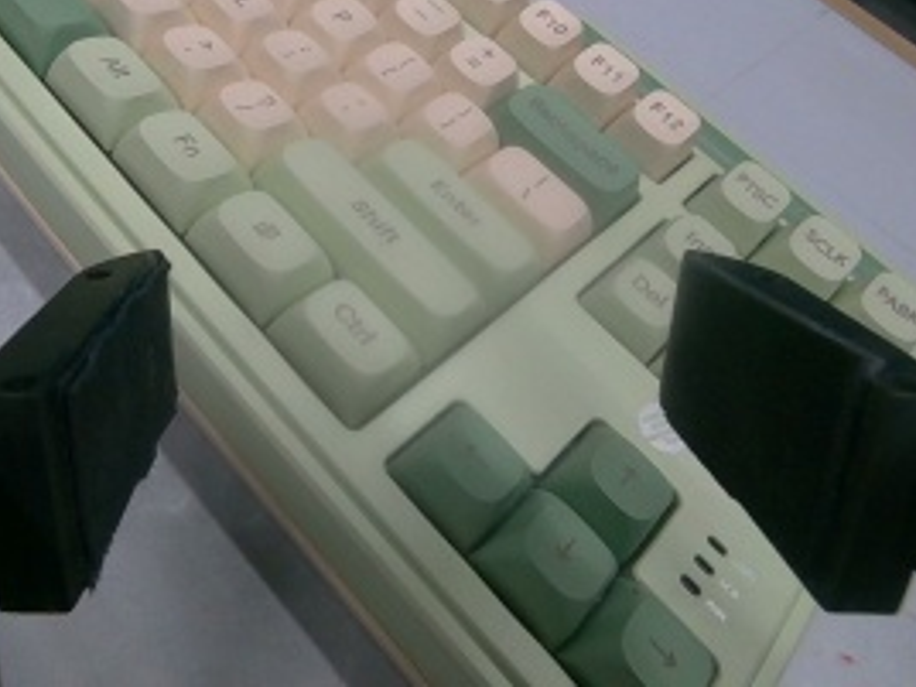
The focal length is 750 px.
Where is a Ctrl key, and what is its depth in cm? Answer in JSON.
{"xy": [343, 346], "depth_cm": 12.4}
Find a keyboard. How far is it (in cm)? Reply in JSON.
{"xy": [268, 90], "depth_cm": 15.3}
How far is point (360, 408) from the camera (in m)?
0.123
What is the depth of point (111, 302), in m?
0.080
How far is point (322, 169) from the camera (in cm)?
14.4
